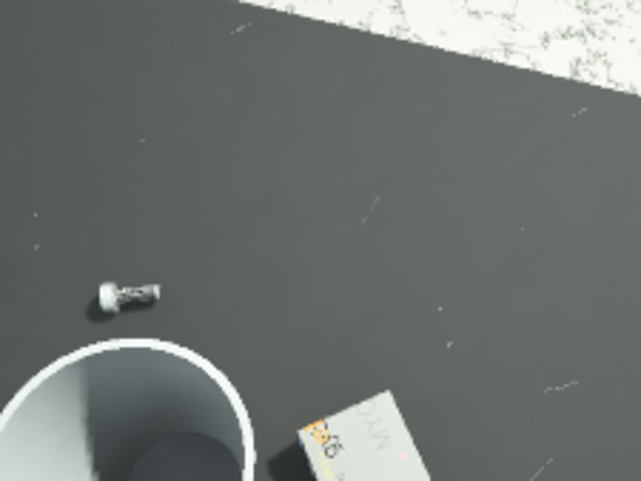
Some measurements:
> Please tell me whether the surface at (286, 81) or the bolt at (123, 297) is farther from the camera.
The more distant is the surface at (286, 81).
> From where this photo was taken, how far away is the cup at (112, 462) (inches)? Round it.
Around 12in.
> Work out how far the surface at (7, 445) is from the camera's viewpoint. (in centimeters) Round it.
Depth: 22cm.
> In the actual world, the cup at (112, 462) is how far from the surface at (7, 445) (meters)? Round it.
~0.08m
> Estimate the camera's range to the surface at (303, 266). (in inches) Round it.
It's roughly 14in from the lens.
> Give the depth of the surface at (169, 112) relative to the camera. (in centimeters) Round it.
About 40cm from the camera.
